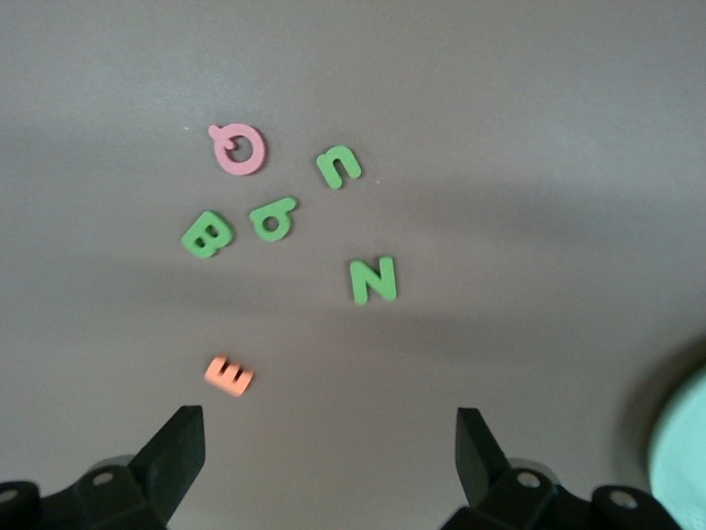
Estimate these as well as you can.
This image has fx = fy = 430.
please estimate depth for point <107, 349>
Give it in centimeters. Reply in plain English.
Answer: The range from the camera to point <107, 349> is 32.6 cm.
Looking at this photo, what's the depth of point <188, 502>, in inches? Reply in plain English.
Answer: The z-distance from the camera to point <188, 502> is 14.3 in.
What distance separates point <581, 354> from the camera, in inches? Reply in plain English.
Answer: The distance between the lens and point <581, 354> is 12.7 in.
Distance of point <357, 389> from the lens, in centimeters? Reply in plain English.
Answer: The camera is separated from point <357, 389> by 33.2 cm.
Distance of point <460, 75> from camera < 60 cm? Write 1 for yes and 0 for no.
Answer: 1
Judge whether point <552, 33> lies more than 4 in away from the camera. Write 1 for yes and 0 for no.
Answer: 1
